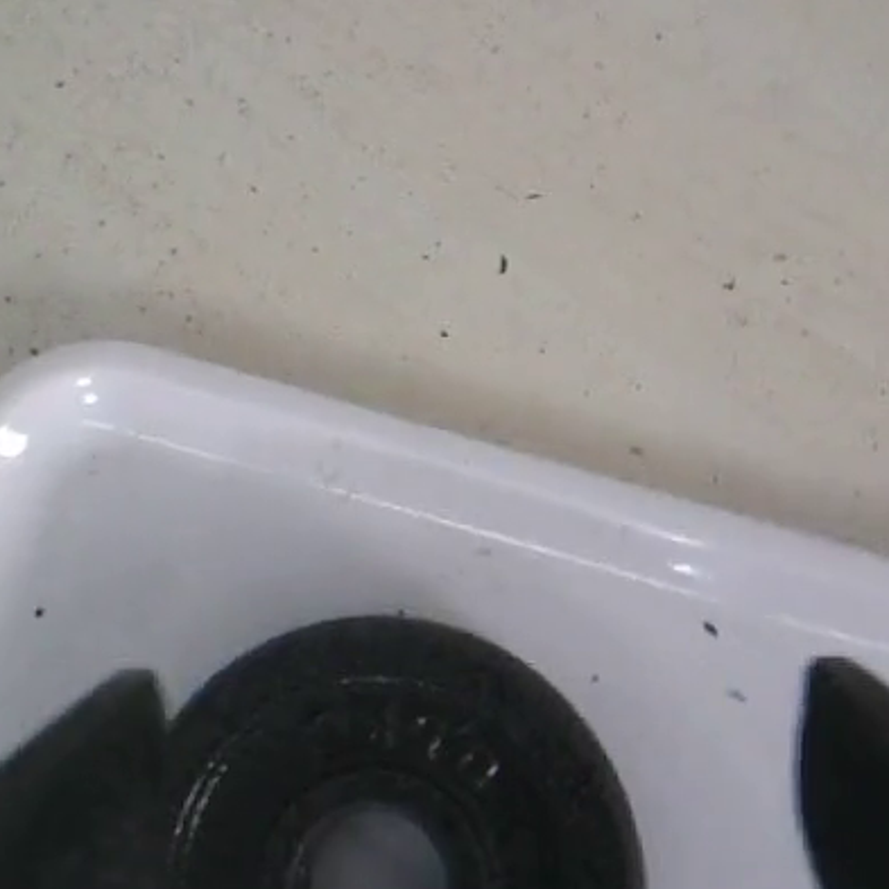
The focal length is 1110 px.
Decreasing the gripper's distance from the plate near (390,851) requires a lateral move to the left.
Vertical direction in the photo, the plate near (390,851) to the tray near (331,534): up.
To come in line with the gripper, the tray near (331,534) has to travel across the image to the right.
